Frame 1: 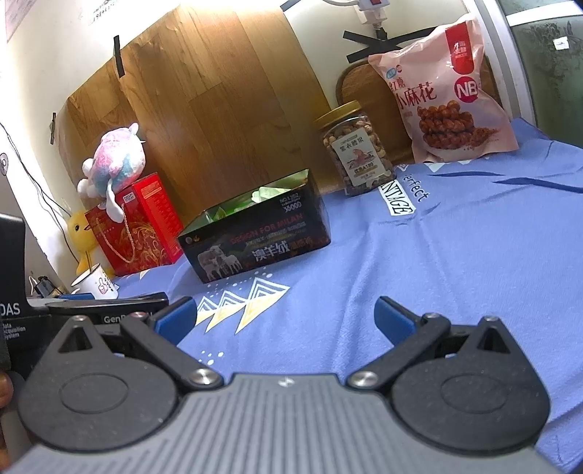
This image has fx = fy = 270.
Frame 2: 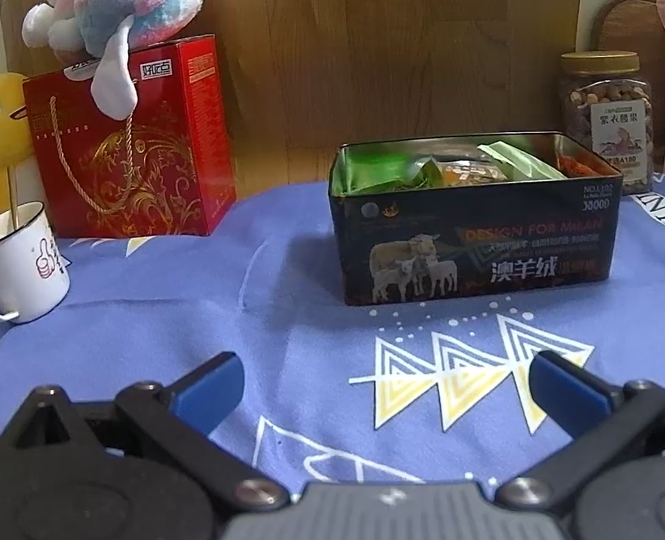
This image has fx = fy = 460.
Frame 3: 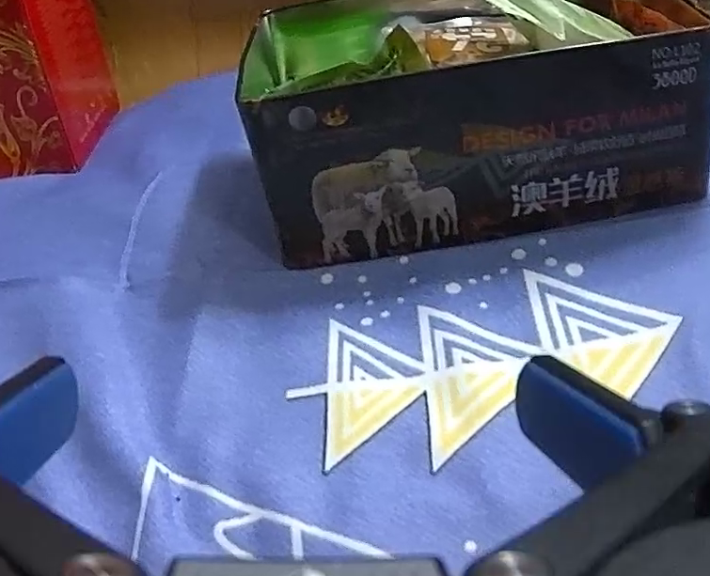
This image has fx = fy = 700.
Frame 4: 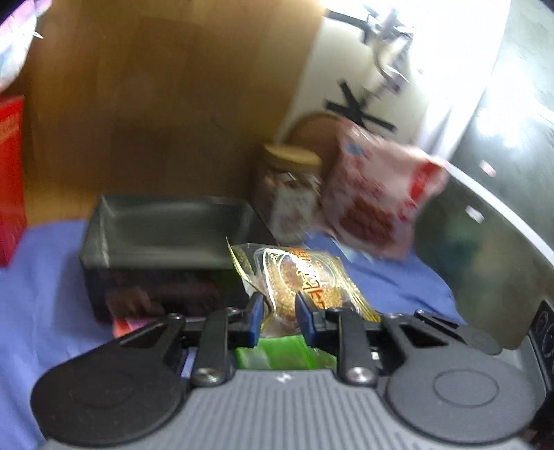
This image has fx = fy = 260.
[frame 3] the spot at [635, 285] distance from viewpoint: 0.256 metres
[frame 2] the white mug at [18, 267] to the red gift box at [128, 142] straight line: 0.151 metres
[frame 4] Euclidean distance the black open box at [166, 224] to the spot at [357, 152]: 0.356 metres
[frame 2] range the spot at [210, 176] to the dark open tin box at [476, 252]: 0.279 metres
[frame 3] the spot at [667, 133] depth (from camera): 0.264 metres
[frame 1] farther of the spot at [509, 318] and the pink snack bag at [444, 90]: the pink snack bag at [444, 90]
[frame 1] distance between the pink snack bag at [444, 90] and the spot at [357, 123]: 0.158 metres
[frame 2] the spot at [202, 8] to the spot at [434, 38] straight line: 0.259 metres
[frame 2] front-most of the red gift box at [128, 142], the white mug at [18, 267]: the white mug
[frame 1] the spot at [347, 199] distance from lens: 0.453 metres
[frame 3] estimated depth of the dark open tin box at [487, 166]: 0.270 metres
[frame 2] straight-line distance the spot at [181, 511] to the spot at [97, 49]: 0.411 metres
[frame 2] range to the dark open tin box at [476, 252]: 0.281 metres
